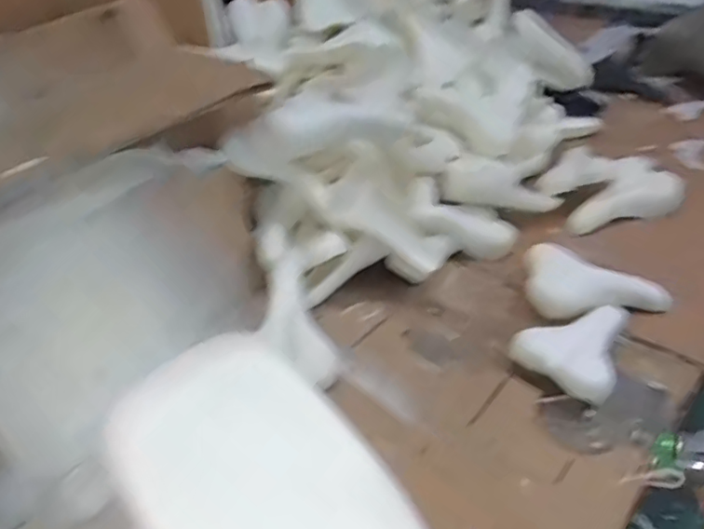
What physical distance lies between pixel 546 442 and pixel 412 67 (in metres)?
1.007

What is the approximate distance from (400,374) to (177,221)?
45.1 centimetres

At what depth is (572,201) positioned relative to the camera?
1.285 m

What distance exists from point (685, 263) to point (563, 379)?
51.8 cm

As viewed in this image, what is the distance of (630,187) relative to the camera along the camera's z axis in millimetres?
1269

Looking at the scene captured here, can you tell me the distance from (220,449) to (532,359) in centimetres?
60.2

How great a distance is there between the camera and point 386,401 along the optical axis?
91.1 centimetres

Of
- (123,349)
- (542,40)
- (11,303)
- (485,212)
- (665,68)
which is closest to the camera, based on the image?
(11,303)

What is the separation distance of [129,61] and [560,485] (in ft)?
3.770

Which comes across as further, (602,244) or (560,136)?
(560,136)

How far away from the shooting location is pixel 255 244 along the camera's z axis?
1.122m

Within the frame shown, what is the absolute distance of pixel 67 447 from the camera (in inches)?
34.00

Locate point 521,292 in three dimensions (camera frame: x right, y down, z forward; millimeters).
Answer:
(328, 55, 1124)

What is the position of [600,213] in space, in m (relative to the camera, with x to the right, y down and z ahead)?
(0.550, -0.113, 1.284)

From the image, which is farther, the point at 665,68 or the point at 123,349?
the point at 665,68

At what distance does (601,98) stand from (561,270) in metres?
0.689

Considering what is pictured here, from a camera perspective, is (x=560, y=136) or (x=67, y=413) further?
(x=560, y=136)

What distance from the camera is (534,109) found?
4.697 ft

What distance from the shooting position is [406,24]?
1467 millimetres

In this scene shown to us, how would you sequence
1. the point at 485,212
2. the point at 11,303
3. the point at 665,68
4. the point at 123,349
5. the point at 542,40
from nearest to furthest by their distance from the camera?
the point at 11,303, the point at 123,349, the point at 485,212, the point at 542,40, the point at 665,68

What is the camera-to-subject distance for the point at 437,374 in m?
0.949

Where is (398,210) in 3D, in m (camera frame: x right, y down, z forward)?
(0.086, -0.100, 1.086)

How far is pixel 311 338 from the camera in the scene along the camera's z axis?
0.946 metres
